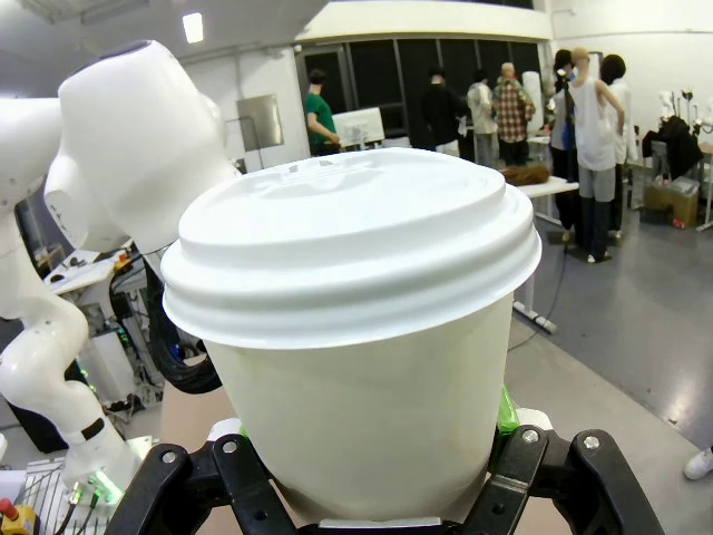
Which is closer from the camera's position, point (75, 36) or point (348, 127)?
point (75, 36)

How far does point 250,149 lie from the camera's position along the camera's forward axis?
5836 mm

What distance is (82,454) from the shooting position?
611 millimetres

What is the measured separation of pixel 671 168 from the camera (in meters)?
3.20

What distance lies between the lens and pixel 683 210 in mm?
3211

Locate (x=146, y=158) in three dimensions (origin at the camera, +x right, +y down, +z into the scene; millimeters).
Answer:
(-115, -64, 197)

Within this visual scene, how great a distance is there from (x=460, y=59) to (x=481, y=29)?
727 millimetres

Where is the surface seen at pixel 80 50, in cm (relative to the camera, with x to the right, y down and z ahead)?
(-266.6, -217.9, 283.4)

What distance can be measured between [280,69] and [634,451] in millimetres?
6277

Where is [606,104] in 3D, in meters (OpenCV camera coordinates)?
(1.744, -1.198, 2.278)

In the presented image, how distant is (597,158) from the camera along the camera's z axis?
2457 mm

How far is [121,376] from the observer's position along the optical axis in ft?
6.79

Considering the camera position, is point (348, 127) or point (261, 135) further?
point (261, 135)

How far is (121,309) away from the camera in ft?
6.46

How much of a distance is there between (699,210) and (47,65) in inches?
274.03

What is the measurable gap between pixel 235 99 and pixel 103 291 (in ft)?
14.77

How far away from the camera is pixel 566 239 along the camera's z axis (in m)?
3.23

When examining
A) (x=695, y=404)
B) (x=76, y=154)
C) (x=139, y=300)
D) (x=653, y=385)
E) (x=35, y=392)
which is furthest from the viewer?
(x=139, y=300)

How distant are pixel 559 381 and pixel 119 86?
210.5 cm

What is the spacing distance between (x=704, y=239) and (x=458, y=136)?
2.93 meters

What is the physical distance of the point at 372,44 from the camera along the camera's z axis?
575.7 centimetres

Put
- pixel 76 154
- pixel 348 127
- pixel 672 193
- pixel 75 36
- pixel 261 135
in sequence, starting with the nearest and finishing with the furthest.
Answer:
pixel 76 154, pixel 75 36, pixel 672 193, pixel 348 127, pixel 261 135

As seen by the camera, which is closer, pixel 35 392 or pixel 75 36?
pixel 35 392
